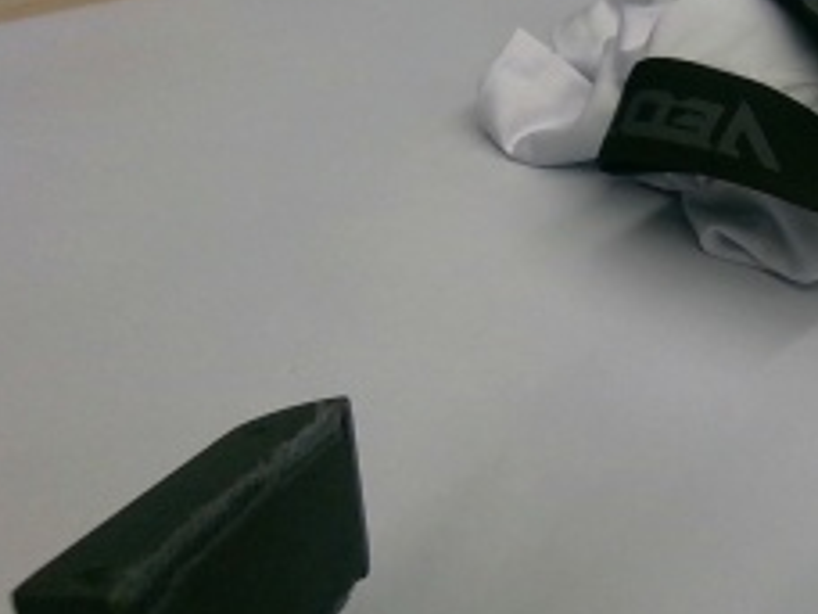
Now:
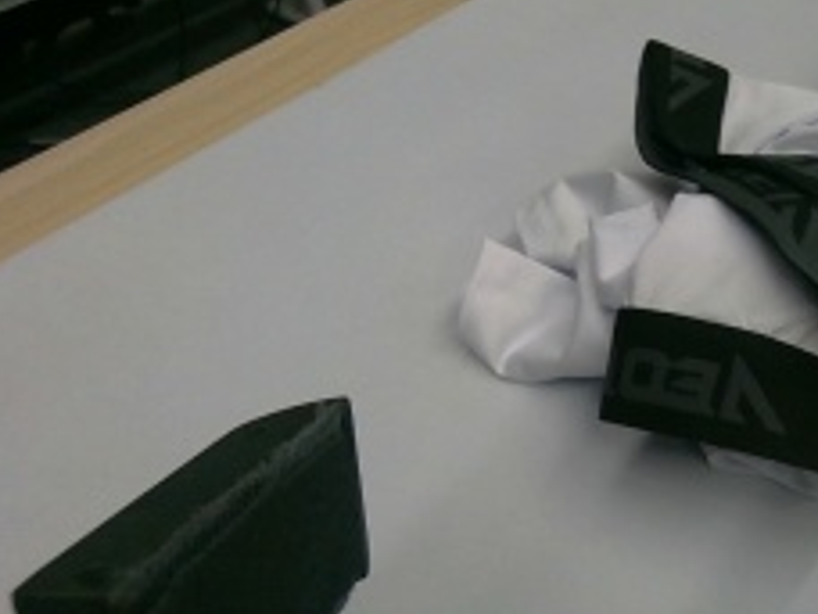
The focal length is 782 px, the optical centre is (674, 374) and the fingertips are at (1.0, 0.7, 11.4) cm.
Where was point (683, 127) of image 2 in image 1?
out of view
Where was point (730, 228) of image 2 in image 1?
out of view
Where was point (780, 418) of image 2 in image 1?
[777, 158]
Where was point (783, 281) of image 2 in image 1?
[801, 48]
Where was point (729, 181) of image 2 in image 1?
out of view
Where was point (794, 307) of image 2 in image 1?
[809, 71]
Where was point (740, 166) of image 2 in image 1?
out of view
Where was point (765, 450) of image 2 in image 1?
[757, 182]
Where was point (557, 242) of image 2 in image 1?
[588, 48]
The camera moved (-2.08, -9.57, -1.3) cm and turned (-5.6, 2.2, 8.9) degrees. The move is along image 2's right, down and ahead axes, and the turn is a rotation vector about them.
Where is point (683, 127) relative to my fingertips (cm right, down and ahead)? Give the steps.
In image 1: out of view, so can't triangulate
Depth ≈ 29.4 cm
Right of the camera = (x - centre x) * depth / focal length = (683 - 674) * 29.4 / 782 = 0.3 cm
Down from the camera = (y - centre y) * depth / focal length = (127 - 374) * 29.4 / 782 = -9.3 cm
From the fingertips = (right, down, depth) - fingertips = (0.3, -9.3, 29.4) - (1.0, 0.7, 11.4) = (-0.7, -10.0, 18.0) cm
Between the fingers? no
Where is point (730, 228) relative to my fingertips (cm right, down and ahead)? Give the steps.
In image 1: out of view, so can't triangulate
Depth ≈ 24.0 cm
Right of the camera = (x - centre x) * depth / focal length = (730 - 674) * 24.0 / 782 = 1.7 cm
Down from the camera = (y - centre y) * depth / focal length = (228 - 374) * 24.0 / 782 = -4.5 cm
From the fingertips = (right, down, depth) - fingertips = (1.7, -4.5, 24.0) - (1.0, 0.7, 11.4) = (0.7, -5.2, 12.6) cm
Between the fingers? no
